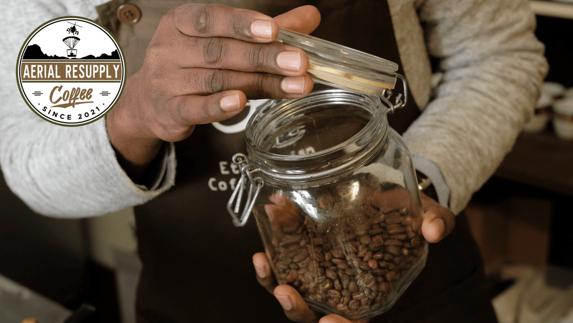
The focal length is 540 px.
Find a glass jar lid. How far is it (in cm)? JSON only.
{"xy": [343, 64], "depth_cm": 32.7}
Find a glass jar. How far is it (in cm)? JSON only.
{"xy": [333, 199], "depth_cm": 38.9}
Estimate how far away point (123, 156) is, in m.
0.460
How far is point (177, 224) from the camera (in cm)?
55.3
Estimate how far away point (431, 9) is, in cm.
52.4
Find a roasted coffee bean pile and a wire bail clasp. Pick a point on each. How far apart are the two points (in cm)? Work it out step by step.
Roasted coffee bean pile: pixel (349, 261), depth ≈ 39.0 cm
Wire bail clasp: pixel (242, 187), depth ≈ 41.0 cm
Difference across the image ≈ 9.6 cm
Depth difference = 41.0 - 39.0 = 2.0 cm
Total distance = sqrt(difference across the image^2 + depth difference^2) = sqrt(9.6^2 + 2.0^2) = 9.8 cm
